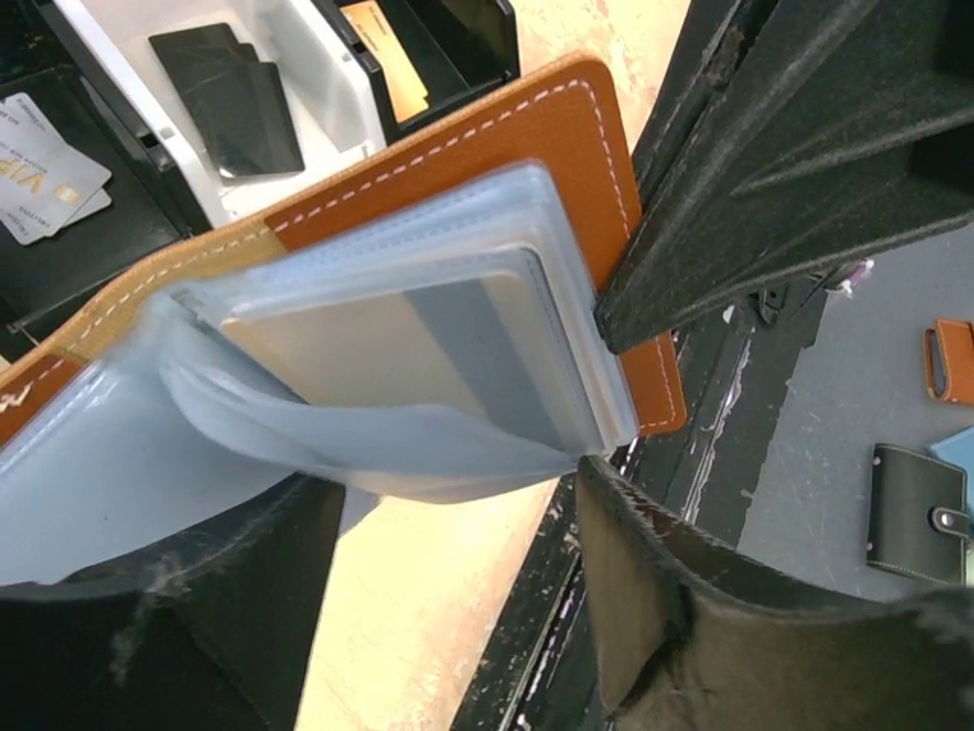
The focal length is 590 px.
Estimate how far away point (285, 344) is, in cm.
9.9
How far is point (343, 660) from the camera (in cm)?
35.2
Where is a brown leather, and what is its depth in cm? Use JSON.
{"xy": [948, 331], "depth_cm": 54.8}
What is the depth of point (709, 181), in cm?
10.1
